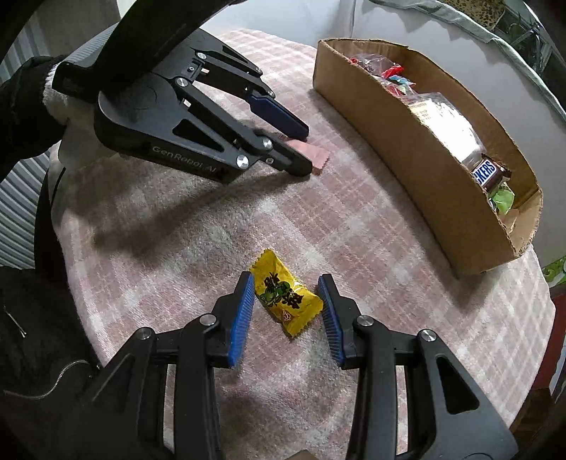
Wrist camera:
closer: the surface at <348, 149> or the surface at <319, 362>:
surface at <319, 362>
the surface at <336, 74> distance to camera (cm):
16.3
depth to the yellow snack packet at pixel <286, 300> (cm):
10.9
sensor-to-surface at <392, 90> distance (cm):
17.6
camera-to-surface at <268, 396> distance (cm):
9.8
the surface at <277, 183> camera depth (cm):
15.9
